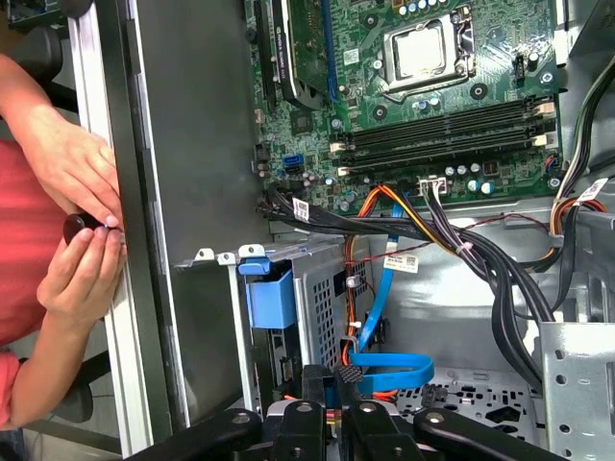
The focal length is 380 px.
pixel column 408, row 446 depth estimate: 3.5 inches.
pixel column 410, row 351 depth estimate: 13.4 inches.
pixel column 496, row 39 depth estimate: 10.7 inches.
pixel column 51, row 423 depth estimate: 32.3 inches.
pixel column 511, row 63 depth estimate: 10.6 inches.
